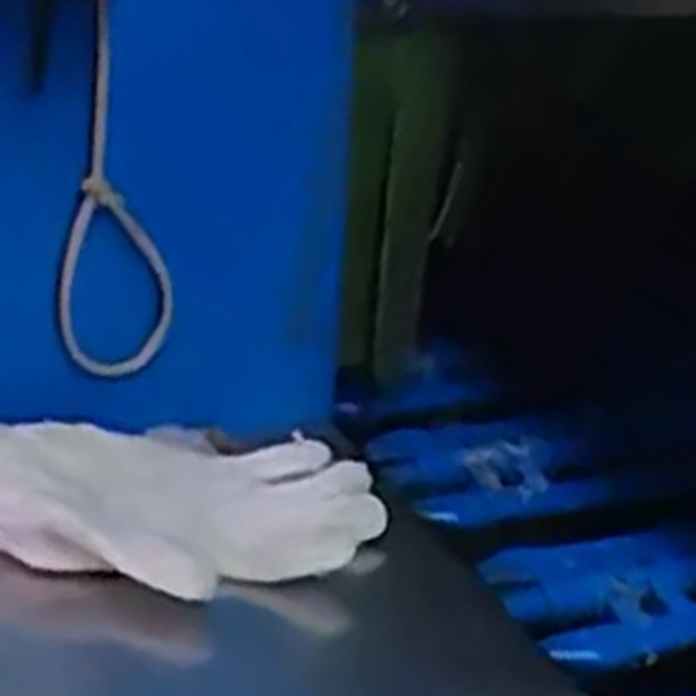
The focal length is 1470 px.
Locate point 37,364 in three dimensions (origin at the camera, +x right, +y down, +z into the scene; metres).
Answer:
(-0.155, 0.008, 0.746)

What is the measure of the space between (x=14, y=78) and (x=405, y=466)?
11.99 inches

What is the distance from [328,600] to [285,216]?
0.24m

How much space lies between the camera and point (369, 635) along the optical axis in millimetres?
692

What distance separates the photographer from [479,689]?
0.67 meters

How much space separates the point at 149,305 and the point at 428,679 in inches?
9.05

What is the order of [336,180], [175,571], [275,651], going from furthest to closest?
1. [336,180]
2. [275,651]
3. [175,571]

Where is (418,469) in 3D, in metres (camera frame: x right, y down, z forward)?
(0.040, 0.069, 0.834)

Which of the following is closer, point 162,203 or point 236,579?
point 236,579

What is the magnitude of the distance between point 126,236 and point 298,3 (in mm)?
156

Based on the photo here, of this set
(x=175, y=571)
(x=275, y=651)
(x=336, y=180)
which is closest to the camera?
(x=175, y=571)

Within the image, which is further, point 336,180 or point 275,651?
point 336,180

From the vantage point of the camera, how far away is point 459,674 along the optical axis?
2.207ft

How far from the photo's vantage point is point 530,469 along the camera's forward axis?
84.2cm

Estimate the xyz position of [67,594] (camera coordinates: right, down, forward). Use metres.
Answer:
(-0.125, 0.110, 0.665)

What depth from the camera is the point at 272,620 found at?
71.2 centimetres

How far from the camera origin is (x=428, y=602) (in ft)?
2.23

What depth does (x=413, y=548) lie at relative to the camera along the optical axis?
2.258ft

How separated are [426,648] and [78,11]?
333mm

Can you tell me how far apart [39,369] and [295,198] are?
0.17 meters

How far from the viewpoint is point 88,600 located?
66.3 centimetres

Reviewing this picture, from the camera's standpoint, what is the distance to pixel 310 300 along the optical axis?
82.8cm

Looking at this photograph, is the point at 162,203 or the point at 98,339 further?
the point at 162,203
